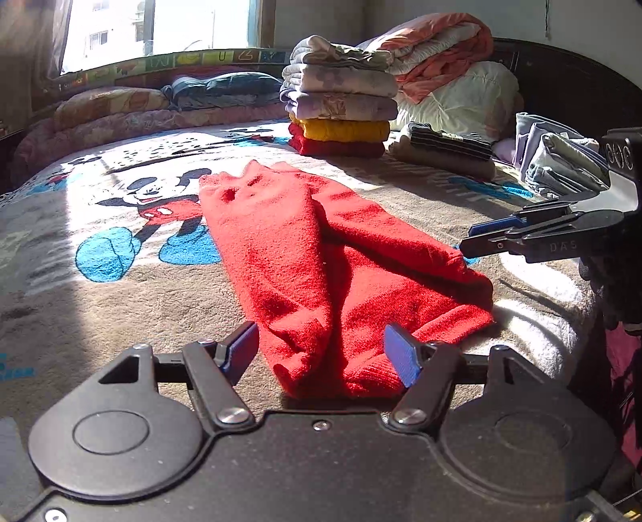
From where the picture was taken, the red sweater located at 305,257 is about 8.7 inches away.
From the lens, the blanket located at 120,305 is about 7.7 inches away.
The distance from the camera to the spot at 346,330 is 7.4 inches.
